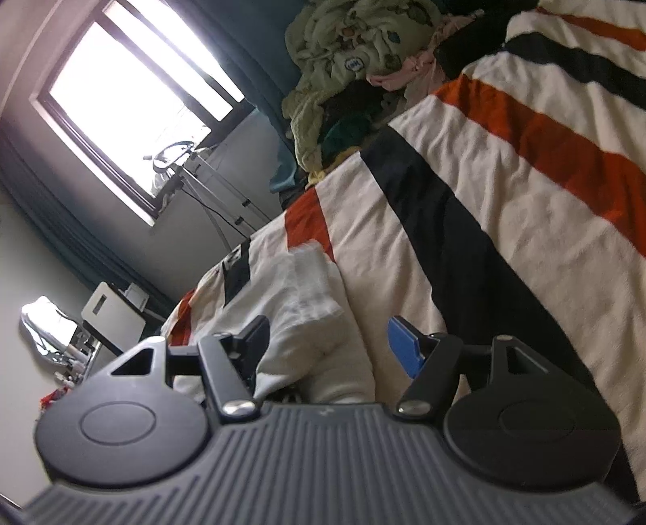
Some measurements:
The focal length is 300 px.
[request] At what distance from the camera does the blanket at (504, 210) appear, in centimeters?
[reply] ~29.7cm
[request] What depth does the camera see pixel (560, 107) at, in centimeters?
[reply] ~29.7cm
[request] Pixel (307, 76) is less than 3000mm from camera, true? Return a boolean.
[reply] True
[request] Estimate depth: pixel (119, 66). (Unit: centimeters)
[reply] ~131.4cm
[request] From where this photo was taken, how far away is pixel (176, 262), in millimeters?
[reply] ~1886mm
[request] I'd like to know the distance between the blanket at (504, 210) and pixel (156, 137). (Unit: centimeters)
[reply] ~200.3cm
